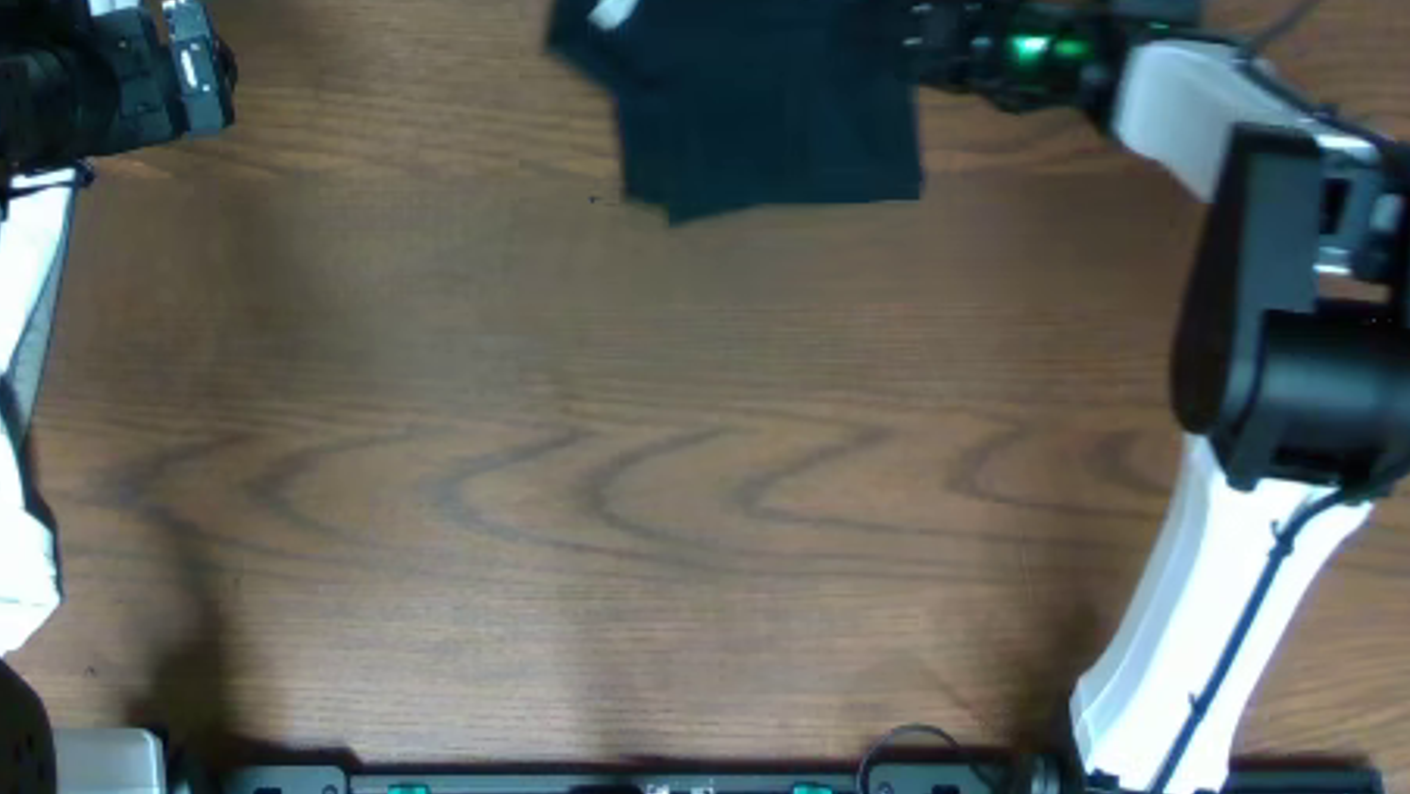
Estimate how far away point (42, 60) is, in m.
0.650
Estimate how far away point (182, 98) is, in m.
0.715
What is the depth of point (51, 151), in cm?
66.8
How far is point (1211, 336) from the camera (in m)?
0.569
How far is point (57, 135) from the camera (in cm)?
65.9
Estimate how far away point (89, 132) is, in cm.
68.7
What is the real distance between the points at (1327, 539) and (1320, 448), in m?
0.049
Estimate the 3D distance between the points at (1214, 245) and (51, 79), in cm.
50.5
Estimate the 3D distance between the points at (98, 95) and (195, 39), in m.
0.059
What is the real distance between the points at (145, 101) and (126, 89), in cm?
1.1
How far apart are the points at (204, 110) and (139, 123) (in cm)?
3.3
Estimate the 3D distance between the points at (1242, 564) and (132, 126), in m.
0.538
